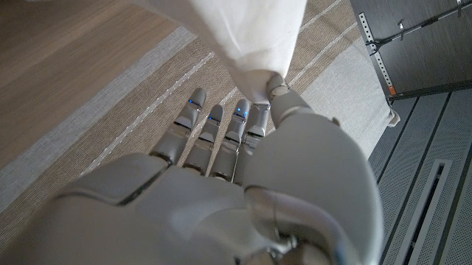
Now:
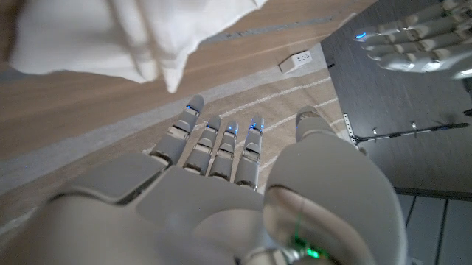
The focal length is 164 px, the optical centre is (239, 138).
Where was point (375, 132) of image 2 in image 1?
[401, 26]
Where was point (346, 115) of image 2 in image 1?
[362, 15]
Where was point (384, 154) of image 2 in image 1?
[413, 51]
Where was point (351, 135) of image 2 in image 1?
[370, 40]
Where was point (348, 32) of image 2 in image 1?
out of view
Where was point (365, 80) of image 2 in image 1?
out of view
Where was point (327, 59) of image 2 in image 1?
out of view
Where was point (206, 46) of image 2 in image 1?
out of view
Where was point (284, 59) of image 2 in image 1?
out of view
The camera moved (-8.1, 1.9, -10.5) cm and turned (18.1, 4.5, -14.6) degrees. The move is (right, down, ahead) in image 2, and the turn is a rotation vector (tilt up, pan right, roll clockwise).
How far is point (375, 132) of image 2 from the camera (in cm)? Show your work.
Same point in image 1: (401, 26)
Lens distortion: small, but non-square pixels can throw off triangulation
Depth ~ 168.3 cm
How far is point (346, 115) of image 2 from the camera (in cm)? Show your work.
Same point in image 1: (362, 15)
Lens distortion: small, but non-square pixels can throw off triangulation
Depth ~ 183.3 cm
